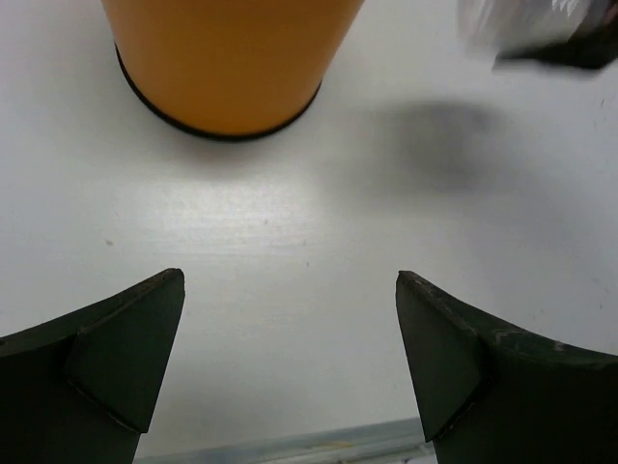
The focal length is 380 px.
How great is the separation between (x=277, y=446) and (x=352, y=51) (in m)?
0.462

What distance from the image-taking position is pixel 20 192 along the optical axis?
0.360 meters

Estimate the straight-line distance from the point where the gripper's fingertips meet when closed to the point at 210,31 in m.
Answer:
0.183

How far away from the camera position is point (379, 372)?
423mm

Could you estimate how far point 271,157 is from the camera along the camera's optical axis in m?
0.426

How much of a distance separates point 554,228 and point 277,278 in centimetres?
38.9

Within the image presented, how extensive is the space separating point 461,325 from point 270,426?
35.3 cm

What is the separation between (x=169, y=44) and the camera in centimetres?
26.9

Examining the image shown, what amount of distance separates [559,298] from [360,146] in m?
0.335

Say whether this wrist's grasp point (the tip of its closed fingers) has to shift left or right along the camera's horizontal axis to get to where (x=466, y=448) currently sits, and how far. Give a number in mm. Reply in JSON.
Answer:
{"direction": "right", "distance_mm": 43}

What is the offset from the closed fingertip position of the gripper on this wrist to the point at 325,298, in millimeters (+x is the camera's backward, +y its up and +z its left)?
(-271, -52, -32)

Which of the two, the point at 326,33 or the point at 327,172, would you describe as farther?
the point at 327,172

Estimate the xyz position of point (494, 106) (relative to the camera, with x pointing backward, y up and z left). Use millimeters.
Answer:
(-515, 176, -265)

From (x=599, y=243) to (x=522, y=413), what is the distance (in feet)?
1.977

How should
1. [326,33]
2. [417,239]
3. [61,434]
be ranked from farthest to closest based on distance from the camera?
1. [417,239]
2. [326,33]
3. [61,434]

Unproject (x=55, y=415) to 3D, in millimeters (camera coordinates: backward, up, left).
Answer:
(-74, -36, 49)

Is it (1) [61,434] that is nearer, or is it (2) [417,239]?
(1) [61,434]

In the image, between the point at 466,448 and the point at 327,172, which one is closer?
the point at 466,448

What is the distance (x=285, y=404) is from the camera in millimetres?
394

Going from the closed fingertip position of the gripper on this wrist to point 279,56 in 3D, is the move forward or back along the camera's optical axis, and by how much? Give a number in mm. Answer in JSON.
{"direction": "forward", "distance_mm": 133}

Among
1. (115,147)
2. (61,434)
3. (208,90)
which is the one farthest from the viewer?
(115,147)

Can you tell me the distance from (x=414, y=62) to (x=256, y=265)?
1.100 ft

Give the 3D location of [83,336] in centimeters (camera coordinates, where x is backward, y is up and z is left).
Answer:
(-8.4, -2.2, 4.9)

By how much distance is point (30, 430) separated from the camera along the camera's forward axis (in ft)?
0.227

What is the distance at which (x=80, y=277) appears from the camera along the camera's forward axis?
36.3cm

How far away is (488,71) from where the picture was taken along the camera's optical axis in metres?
0.520

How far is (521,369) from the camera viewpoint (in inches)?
2.43
